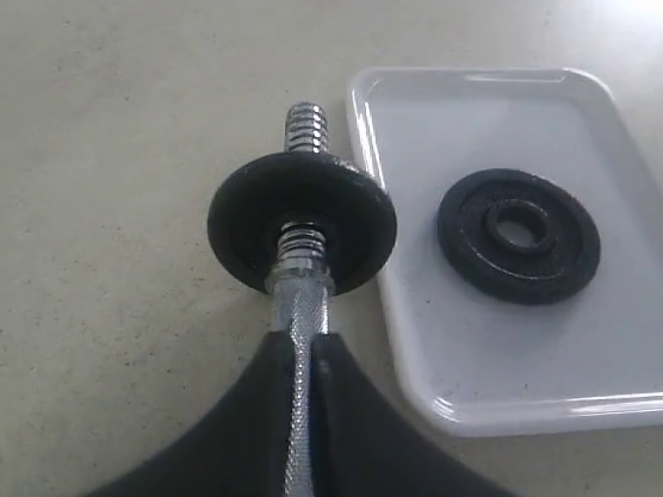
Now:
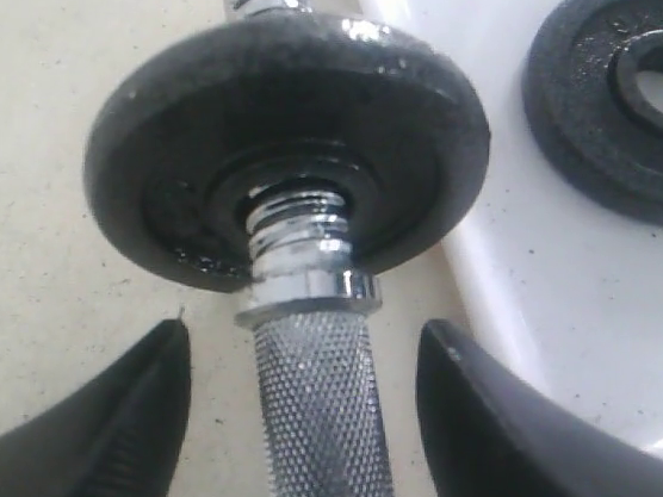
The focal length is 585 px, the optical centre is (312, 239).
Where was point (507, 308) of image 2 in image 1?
[409, 328]
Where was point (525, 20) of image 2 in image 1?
[447, 184]
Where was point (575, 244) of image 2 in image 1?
[453, 302]
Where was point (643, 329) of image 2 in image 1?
[482, 352]
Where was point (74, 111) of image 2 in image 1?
[189, 189]
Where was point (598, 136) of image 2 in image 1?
[471, 246]
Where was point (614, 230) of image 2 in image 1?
[476, 299]
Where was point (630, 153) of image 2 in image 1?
[487, 257]
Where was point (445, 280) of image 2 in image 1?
[378, 309]
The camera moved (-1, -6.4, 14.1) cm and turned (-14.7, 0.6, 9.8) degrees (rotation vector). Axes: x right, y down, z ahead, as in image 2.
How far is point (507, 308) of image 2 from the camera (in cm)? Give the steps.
In image 1: (409, 328)
Lens distortion: small
Without the rotation = (409, 328) rotated by (14.7, -0.6, -9.8) degrees = (403, 160)
Shift in y = 160 - 308 = -148 px
Pixels from centre = 160 - 239 = -79 px
Depth = (focal length · move down - pixels from centre · move ahead) / shift = (585 · (-6.4) - (-79) · 14.1) / (-148) = (-3744 - (-1113.9)) / (-148) = -2630.1 / (-148) = 17.8 cm
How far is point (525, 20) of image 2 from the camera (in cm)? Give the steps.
In image 1: (447, 184)
Lens distortion: small
Without the rotation = (447, 184) rotated by (14.7, -0.6, -9.8) degrees = (424, 2)
Shift in x = 424 - 525 = -101 px
Pixels from centre = 424 - 312 = 112 px
Depth = (focal length · move right - pixels from centre · move ahead) / shift = (585 · (-1) - 112 · 14.1) / (-101) = (-585 - 1579.2) / (-101) = -2164.2 / (-101) = 21.4 cm
